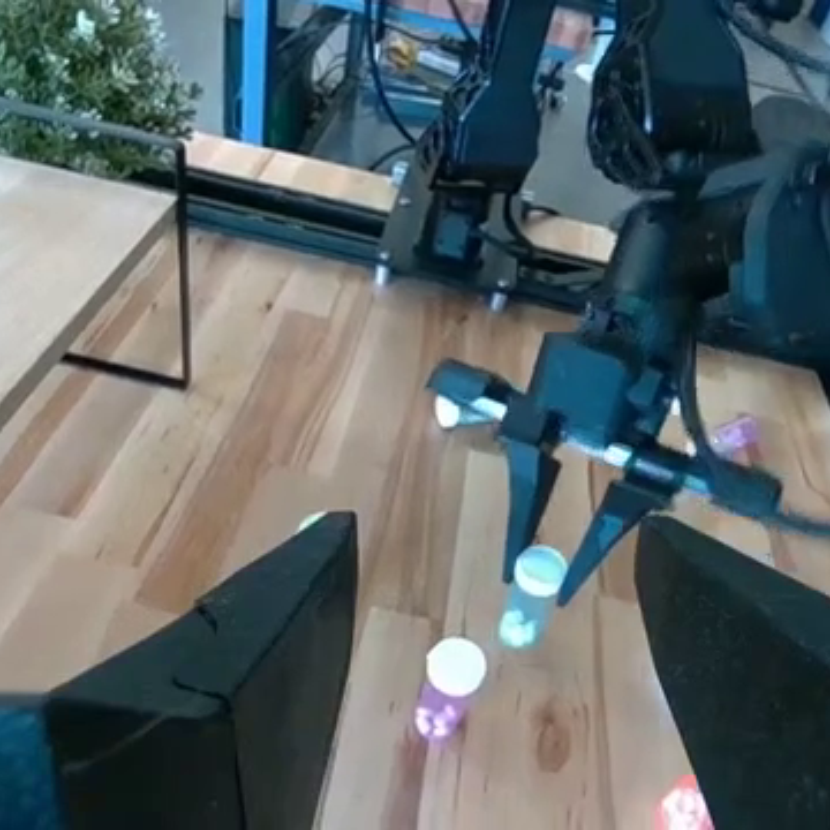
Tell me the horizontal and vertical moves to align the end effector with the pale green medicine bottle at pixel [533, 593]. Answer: 0.037 m right, 0.167 m down
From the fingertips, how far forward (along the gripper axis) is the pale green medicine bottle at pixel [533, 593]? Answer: 0.247 m
